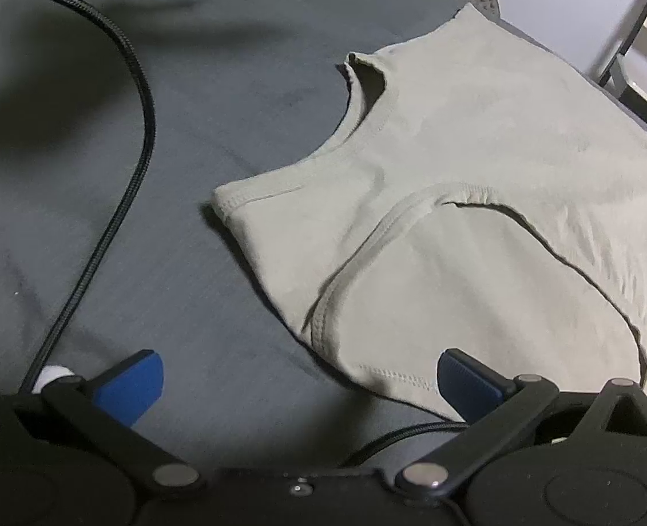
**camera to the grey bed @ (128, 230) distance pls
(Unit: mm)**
approximately 174 millimetres

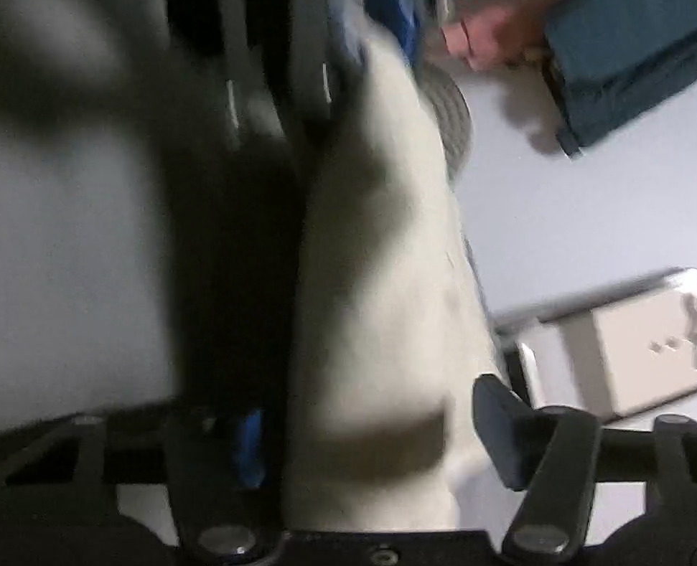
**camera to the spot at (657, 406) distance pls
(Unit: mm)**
approximately 1374 millimetres

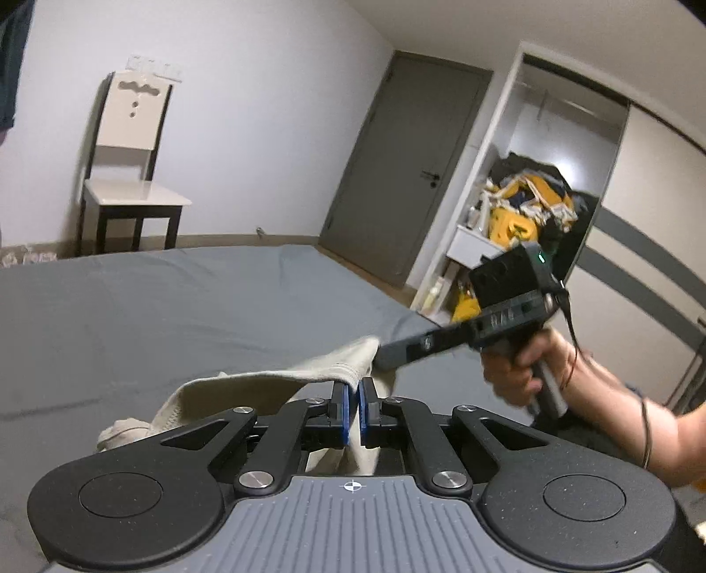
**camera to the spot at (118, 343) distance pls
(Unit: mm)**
approximately 332 millimetres

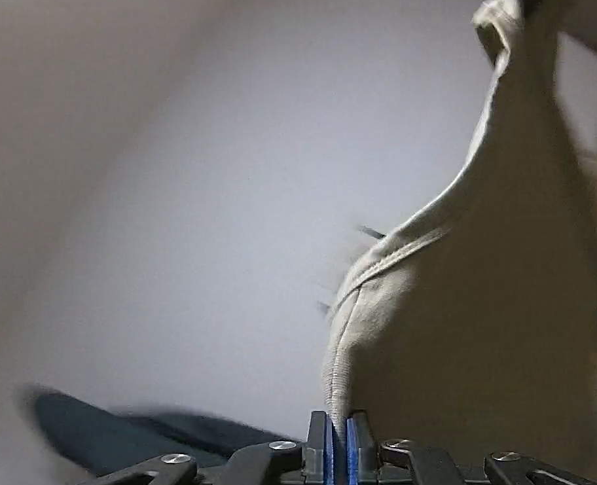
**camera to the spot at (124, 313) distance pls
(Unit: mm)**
approximately 1664 millimetres

